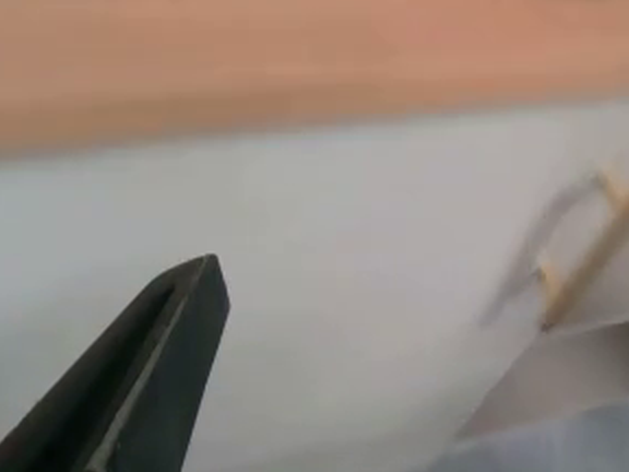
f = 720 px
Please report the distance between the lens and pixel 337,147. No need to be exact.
Somewhere near 22 centimeters.
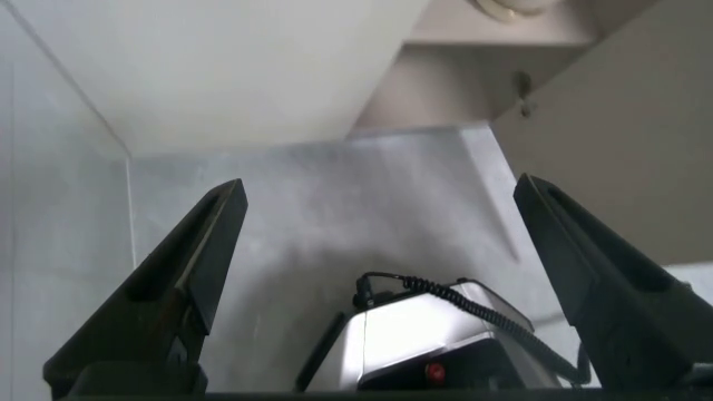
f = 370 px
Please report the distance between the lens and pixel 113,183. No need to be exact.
Somewhere near 60 centimeters.
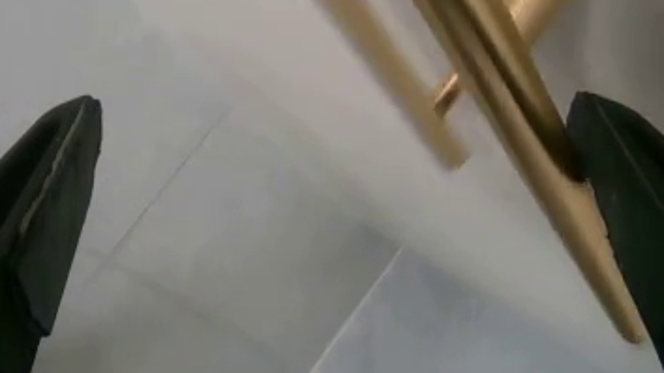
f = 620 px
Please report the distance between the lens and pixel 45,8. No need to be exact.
Somewhere near 45 centimeters.
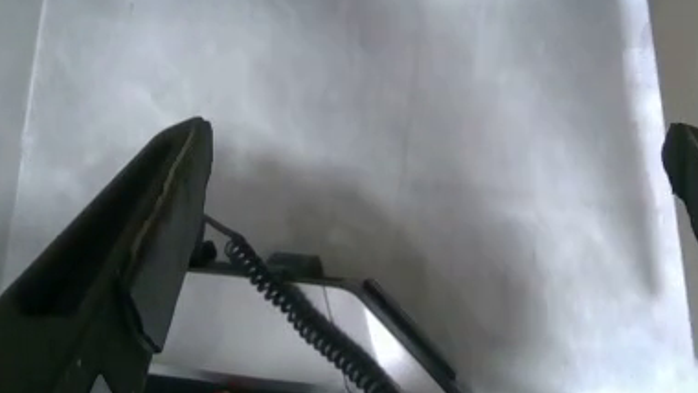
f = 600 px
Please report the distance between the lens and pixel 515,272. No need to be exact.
Somewhere near 70 centimeters.
